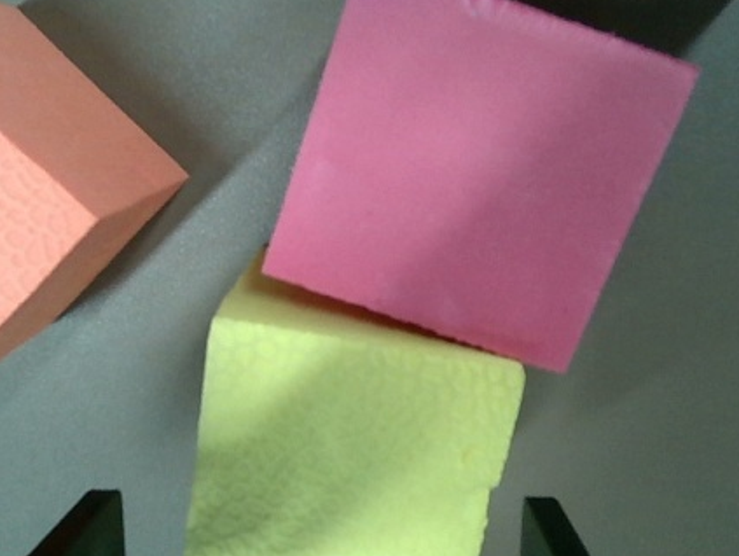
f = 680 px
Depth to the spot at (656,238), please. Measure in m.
I'd say 0.18 m.
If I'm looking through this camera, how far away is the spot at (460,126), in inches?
It's about 5 in away.
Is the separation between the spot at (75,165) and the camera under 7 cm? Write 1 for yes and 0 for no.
0
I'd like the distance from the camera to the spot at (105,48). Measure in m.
Its depth is about 0.17 m.
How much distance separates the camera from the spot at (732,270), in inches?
It's 7 in away.
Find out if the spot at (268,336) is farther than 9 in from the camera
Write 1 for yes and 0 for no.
0
